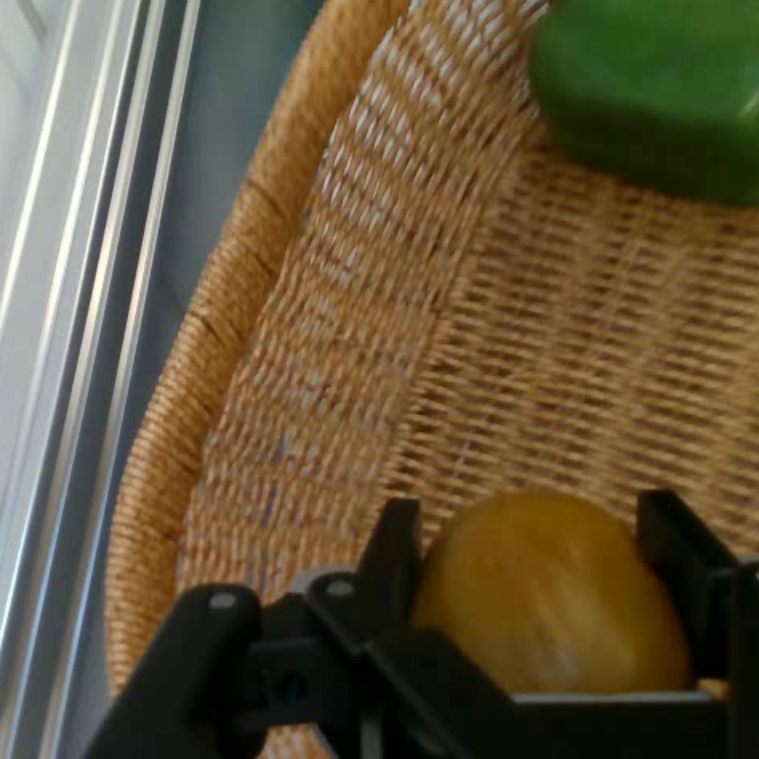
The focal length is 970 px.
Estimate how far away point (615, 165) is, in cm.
29.6
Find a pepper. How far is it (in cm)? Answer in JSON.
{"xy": [687, 93], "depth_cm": 24.9}
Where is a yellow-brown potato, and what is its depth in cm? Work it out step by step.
Location: (537, 582)
Edge pixels: (418, 592), (666, 592)
Size in the image = 666 - 418 = 248 px
Real size ≈ 4.0 cm
Distance = focal length × real size / size in the image = 970 × 4.0 / 248 = 15.6 cm
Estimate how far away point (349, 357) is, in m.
0.317
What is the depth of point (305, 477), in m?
0.310
